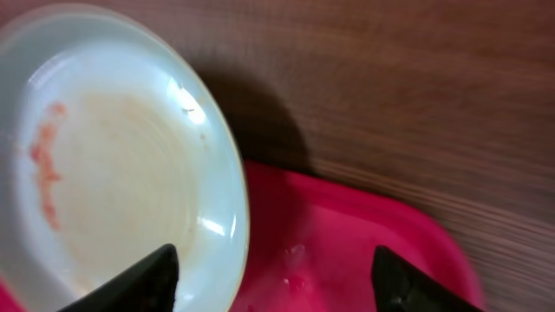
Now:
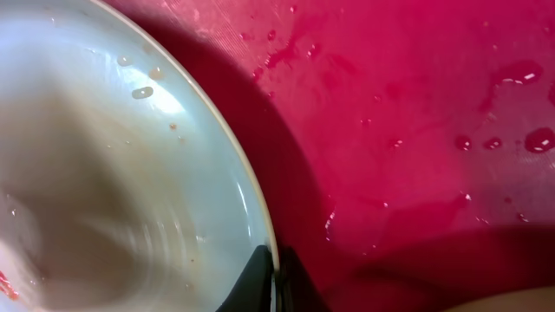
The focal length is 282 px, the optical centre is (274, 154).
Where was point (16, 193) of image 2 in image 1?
out of view
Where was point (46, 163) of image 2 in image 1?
out of view
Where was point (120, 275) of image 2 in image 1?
out of view
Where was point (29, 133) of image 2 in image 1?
out of view
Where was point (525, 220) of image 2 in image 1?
out of view
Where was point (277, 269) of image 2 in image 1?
on the gripper
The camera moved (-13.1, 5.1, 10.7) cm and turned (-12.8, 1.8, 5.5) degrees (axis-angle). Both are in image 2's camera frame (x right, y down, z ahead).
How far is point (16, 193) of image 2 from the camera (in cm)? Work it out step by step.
Same point in image 1: out of view, so can't triangulate
Estimated depth ≈ 11.9 cm
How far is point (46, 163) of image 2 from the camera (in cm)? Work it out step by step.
Same point in image 1: out of view, so can't triangulate
Estimated depth ≈ 11.2 cm
